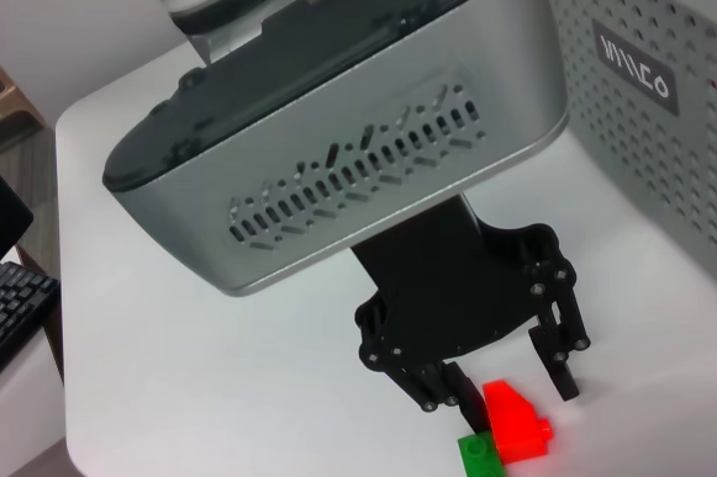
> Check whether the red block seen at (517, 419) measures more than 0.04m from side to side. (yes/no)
No.
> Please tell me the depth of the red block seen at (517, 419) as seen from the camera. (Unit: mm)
315mm.
